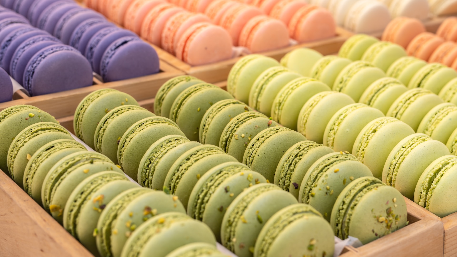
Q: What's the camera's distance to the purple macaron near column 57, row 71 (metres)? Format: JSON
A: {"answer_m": 0.516}
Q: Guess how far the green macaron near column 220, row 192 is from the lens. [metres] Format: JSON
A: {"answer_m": 0.377}
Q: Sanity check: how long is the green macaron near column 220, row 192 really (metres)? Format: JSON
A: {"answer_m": 0.039}
